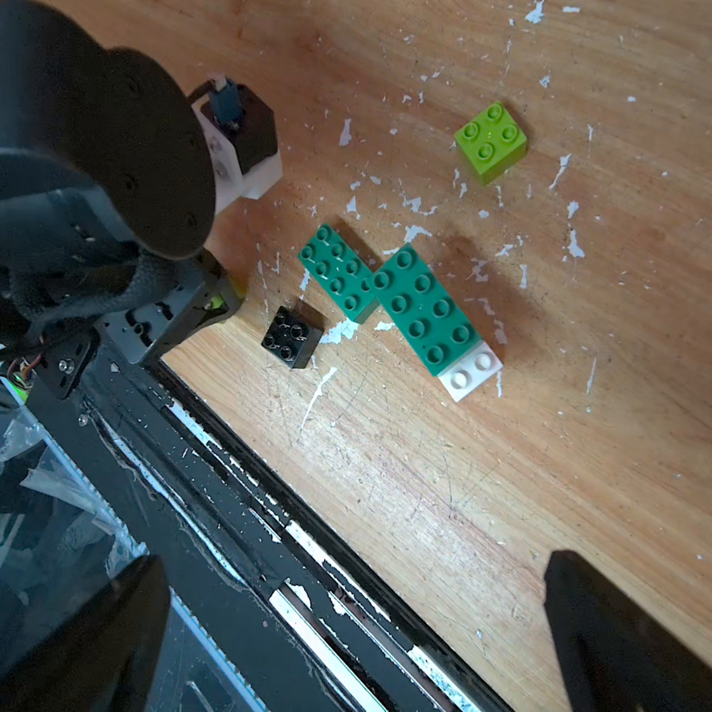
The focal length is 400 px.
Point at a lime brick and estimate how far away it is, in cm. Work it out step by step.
Position in the image: (492, 139)
Endpoints: (474, 118), (509, 166)
Apparent span = √((509 - 474)² + (166 - 118)²) = 59 px
Actual span ≈ 3.5 cm
Distance from the camera = focal length · actual span / apparent span = 400 · 3.5 / 59 = 23.7 cm
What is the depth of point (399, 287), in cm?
21.7
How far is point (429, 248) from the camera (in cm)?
27.2
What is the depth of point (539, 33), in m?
0.257
